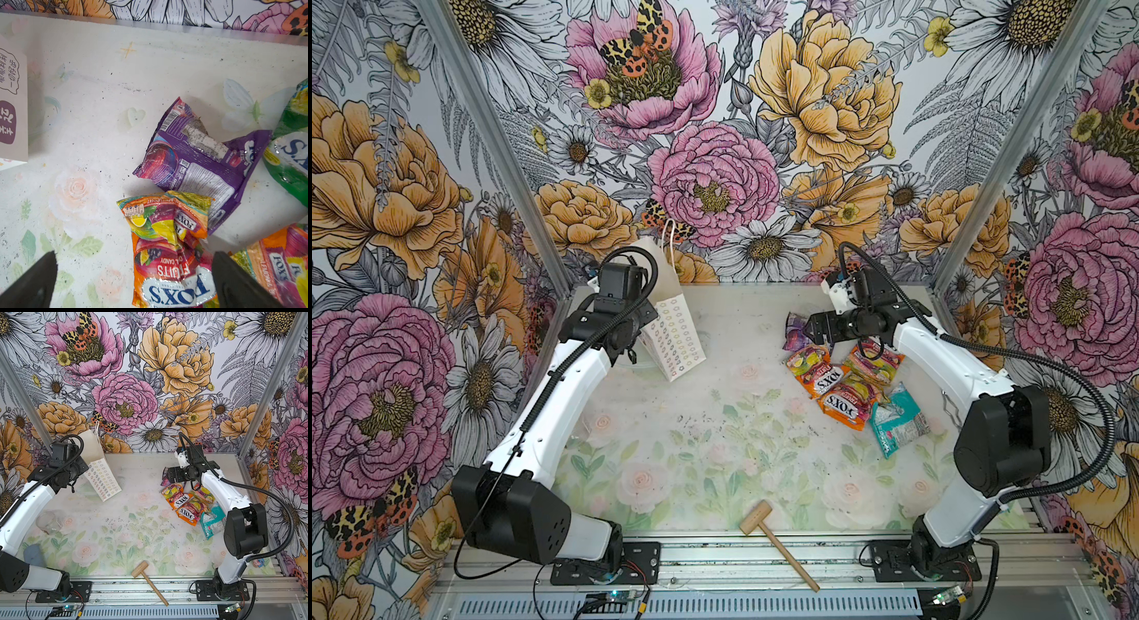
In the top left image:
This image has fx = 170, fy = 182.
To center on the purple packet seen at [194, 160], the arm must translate right.
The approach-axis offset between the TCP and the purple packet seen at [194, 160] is 0.136 m.
